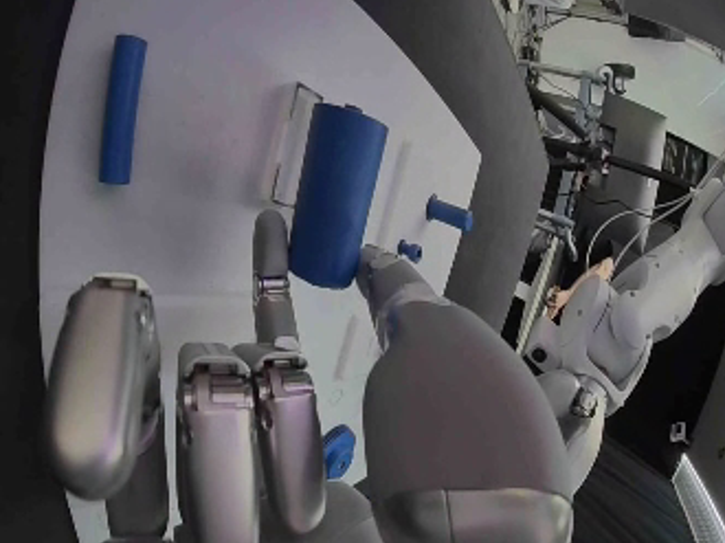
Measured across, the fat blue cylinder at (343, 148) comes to 1 inch.
